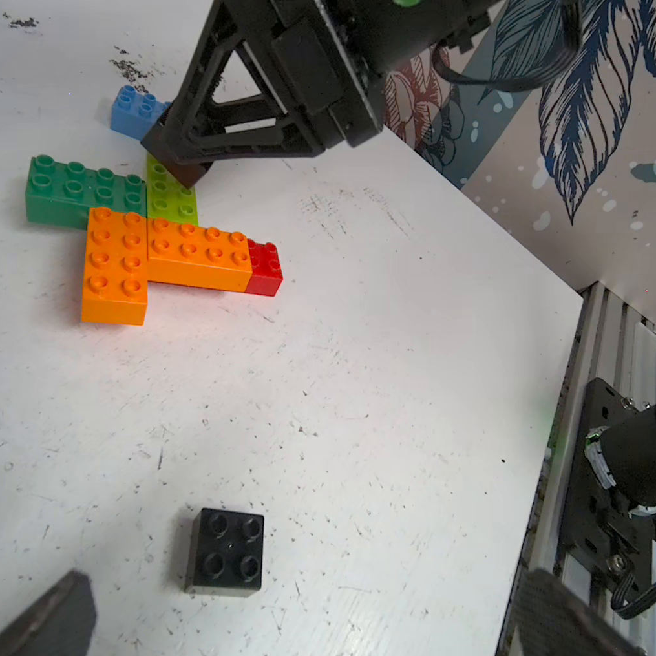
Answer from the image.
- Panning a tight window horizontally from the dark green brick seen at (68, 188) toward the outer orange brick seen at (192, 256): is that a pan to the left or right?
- Right
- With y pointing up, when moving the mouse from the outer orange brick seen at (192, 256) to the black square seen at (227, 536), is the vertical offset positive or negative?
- Negative
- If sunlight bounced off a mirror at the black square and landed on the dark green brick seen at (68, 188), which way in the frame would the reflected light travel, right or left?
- Left
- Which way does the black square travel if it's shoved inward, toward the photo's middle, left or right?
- Right
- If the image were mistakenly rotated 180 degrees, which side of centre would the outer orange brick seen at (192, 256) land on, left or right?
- Right
